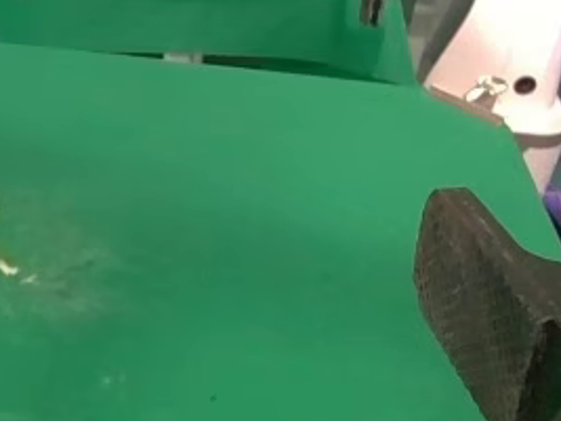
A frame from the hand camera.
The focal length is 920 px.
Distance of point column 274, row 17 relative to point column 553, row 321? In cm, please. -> About 124.7 cm
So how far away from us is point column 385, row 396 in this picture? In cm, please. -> About 56.6 cm
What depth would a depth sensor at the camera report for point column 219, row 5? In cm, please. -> About 132.2 cm
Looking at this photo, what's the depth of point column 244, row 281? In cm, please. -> About 62.2 cm
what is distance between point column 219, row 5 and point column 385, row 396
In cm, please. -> About 86.9 cm
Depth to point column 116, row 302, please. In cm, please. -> About 57.9 cm
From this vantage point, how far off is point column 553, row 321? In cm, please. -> About 13.1 cm
